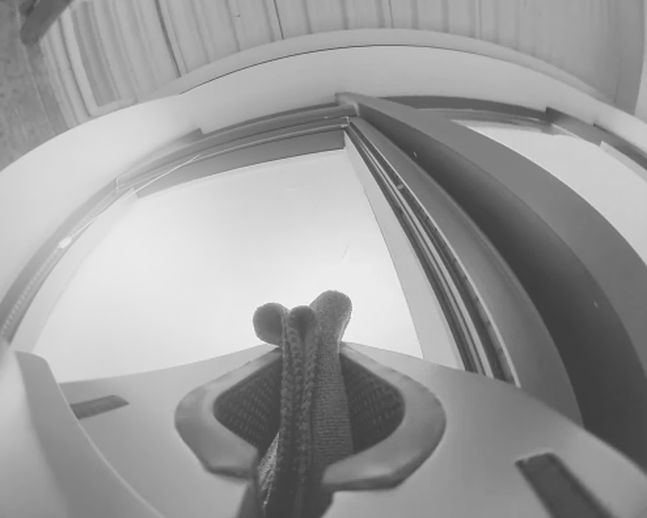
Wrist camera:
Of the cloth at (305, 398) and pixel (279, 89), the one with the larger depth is pixel (279, 89).
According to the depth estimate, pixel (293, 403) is 8 cm from the camera.
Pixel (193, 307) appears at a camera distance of 21 cm.
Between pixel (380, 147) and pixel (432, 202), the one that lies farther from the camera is pixel (380, 147).
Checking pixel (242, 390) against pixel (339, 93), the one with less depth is pixel (242, 390).
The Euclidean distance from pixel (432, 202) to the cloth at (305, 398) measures 15 cm.
